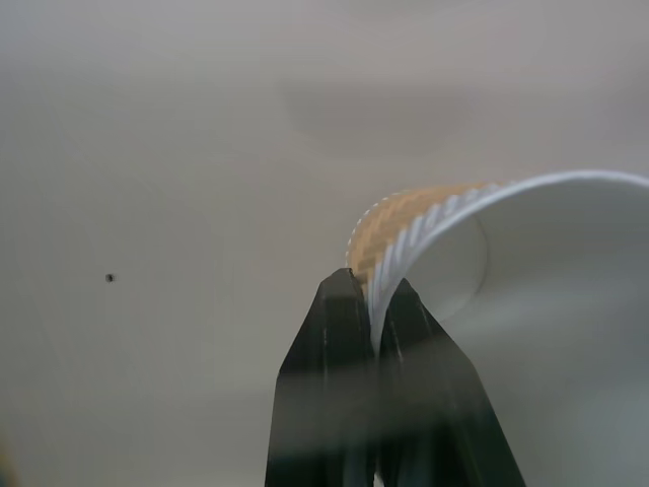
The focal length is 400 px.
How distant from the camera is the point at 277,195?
166 mm

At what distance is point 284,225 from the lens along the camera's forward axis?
6.60 inches

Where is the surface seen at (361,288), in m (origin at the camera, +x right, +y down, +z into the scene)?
(0.008, 0.009, 0.078)

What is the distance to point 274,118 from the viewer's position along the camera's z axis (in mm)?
162

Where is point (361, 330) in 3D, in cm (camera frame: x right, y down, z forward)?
(0.7, 1.5, 6.7)

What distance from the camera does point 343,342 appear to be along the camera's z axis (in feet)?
0.213

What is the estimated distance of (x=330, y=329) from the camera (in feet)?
0.219

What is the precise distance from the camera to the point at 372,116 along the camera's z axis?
16.7cm

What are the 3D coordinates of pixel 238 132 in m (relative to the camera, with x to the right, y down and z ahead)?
(-0.032, -0.045, 0.161)

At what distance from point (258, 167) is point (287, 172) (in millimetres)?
12

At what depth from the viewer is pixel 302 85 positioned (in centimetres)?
16.2

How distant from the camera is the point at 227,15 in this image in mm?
154

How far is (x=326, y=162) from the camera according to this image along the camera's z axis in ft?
0.546

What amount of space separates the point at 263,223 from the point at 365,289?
0.096 metres
